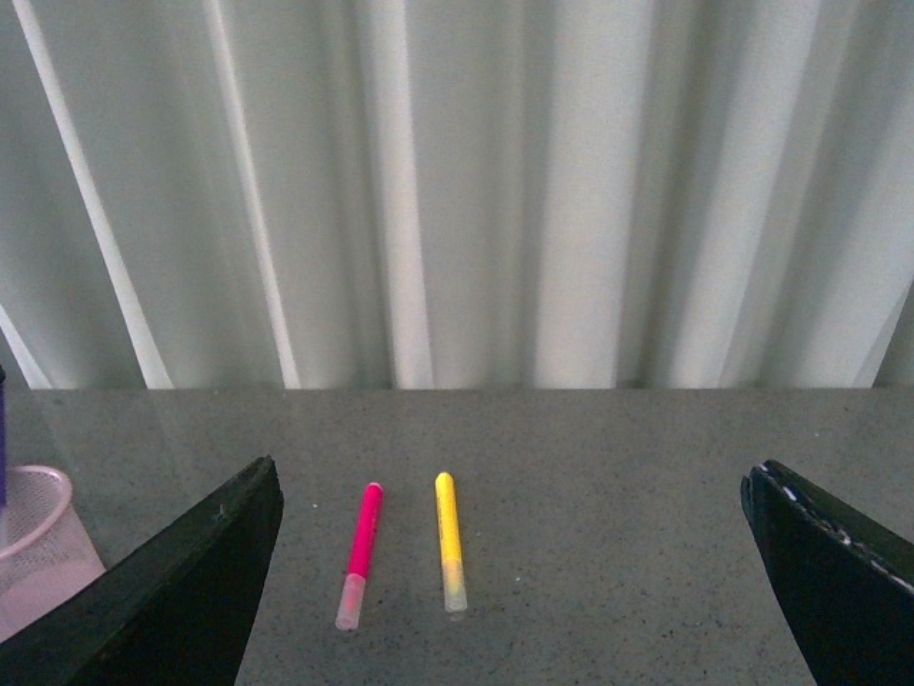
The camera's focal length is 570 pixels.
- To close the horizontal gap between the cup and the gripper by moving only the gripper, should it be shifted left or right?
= left
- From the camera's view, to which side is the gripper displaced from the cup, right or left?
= right
